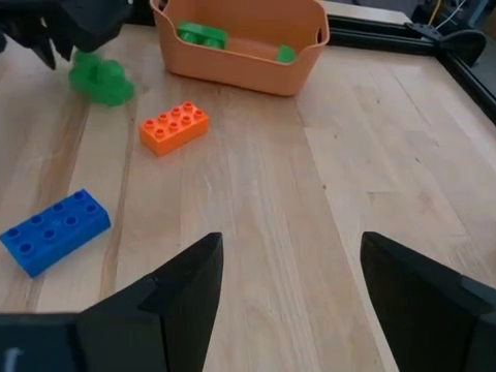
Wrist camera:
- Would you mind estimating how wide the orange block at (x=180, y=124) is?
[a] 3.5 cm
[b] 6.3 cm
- a
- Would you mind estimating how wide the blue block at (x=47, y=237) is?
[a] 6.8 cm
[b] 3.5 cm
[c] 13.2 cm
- b
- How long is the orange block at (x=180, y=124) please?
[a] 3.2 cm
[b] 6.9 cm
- b
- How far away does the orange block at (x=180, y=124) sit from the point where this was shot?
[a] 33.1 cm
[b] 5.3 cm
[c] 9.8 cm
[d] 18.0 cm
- a
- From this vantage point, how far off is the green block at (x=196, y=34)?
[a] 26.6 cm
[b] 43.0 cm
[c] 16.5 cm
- b
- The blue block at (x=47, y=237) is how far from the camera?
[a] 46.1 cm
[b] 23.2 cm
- b
